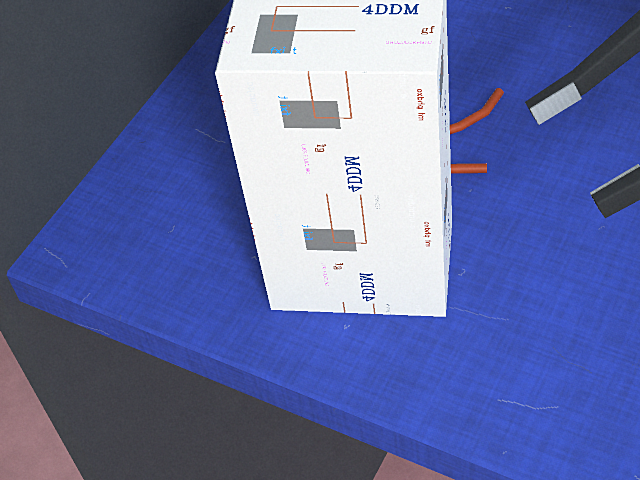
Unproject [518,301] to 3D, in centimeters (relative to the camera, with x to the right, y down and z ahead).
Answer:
(10.9, 3.4, 64.0)

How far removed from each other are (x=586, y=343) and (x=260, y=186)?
195mm

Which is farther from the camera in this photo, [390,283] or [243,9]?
[390,283]

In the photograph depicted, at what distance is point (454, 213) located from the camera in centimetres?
68.4

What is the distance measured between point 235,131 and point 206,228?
164 mm

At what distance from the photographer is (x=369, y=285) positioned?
0.62 m

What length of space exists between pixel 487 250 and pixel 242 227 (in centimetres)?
14.5

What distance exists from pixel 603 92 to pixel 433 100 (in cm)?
25.9

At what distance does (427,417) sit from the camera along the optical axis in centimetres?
60.0

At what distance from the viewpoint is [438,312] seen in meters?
0.64

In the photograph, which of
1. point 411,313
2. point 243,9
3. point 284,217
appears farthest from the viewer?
point 411,313

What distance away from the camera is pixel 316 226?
590mm

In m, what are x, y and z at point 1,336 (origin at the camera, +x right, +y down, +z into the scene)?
(-0.487, 0.147, 1.781)

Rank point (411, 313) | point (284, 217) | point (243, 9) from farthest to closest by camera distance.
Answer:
point (411, 313) → point (284, 217) → point (243, 9)

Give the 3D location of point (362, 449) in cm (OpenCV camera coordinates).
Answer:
(5.4, 26.5, 147.5)

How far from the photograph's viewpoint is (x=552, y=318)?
63.1cm

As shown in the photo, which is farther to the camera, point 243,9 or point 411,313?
point 411,313

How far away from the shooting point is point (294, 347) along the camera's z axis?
2.088ft

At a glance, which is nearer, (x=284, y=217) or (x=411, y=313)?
(x=284, y=217)

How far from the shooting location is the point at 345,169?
21.77 inches

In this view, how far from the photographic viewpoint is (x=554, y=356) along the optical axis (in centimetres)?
61.5

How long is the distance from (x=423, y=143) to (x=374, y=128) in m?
0.02

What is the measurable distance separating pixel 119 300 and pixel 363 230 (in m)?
0.17
